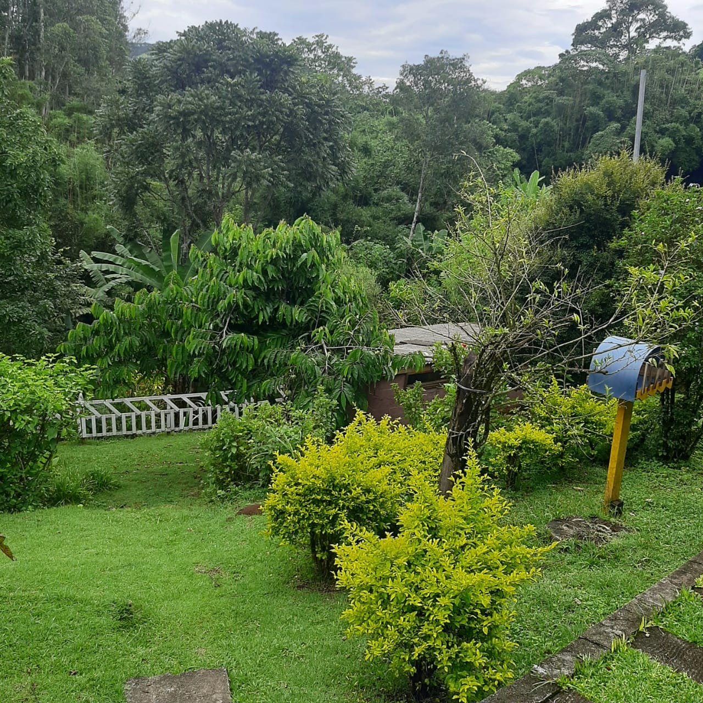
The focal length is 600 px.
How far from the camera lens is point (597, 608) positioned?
378cm

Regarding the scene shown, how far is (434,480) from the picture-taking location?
4254 mm

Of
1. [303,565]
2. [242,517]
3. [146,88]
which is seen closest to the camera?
[303,565]

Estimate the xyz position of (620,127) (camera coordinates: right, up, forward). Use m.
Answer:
(13.40, 11.18, 29.77)

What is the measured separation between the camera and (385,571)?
2.91 meters

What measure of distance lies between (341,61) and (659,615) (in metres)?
36.6

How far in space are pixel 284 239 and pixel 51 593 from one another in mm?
4556

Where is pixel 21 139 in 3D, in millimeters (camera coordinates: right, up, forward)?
(-5336, 3429, 9648)

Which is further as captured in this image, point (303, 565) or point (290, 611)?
point (303, 565)

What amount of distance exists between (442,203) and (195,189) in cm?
1172

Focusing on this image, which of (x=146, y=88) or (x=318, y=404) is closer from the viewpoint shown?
(x=318, y=404)

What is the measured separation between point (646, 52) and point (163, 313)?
3646 centimetres

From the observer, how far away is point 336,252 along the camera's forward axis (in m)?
7.85

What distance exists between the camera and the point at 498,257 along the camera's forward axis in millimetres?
4453

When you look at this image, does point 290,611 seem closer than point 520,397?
Yes

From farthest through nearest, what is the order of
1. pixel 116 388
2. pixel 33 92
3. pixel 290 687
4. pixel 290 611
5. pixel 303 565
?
pixel 33 92 > pixel 116 388 > pixel 303 565 > pixel 290 611 > pixel 290 687

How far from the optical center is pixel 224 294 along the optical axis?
23.6 ft

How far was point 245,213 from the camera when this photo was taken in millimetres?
19609

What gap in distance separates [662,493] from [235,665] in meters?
4.65

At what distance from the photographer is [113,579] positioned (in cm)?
431

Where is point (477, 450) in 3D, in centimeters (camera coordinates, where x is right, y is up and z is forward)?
(99, -78, 471)

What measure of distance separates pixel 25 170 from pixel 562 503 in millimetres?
9348

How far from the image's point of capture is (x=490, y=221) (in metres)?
4.36
